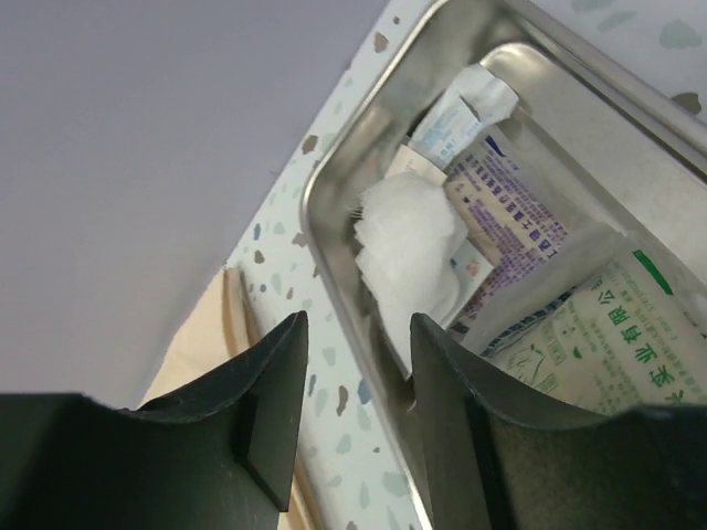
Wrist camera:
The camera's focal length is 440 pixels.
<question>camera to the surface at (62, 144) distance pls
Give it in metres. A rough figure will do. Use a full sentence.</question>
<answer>Relative to the camera, the surface at (62, 144) sits at a depth of 0.30 m.</answer>
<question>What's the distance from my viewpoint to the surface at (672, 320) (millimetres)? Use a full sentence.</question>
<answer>Seen from the camera, the surface at (672, 320) lies at a depth of 122 mm.</answer>
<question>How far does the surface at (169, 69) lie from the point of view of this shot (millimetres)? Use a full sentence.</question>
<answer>The surface at (169, 69) appears at a camera distance of 289 mm.</answer>
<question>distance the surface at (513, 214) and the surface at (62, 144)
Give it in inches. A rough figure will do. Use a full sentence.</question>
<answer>The surface at (513, 214) and the surface at (62, 144) are 12 in apart.</answer>
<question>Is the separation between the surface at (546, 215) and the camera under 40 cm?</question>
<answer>yes</answer>
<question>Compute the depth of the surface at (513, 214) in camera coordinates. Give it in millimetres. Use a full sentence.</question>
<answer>The estimated depth of the surface at (513, 214) from the camera is 178 mm.</answer>
